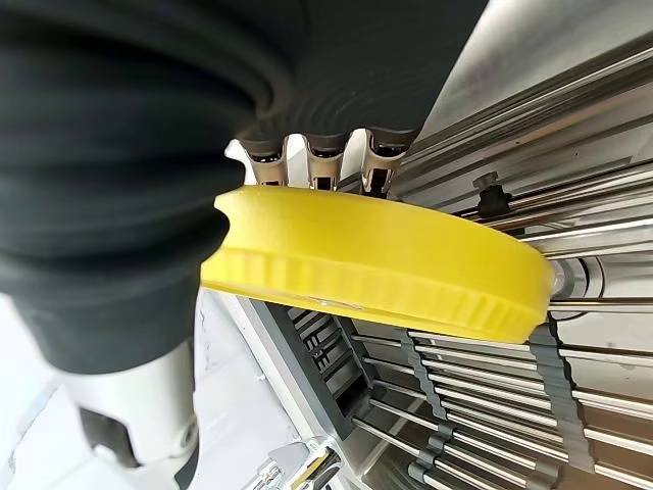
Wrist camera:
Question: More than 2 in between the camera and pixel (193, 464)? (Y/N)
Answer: Y

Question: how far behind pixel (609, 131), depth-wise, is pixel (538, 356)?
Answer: 3.1 in

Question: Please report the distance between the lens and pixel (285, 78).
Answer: 2.6 in

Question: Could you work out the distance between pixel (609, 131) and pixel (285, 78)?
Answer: 6.1 in

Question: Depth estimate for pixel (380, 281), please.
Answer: 4.4 in

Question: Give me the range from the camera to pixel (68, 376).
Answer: 2.5 in

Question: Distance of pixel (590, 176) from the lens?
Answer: 6.0 in

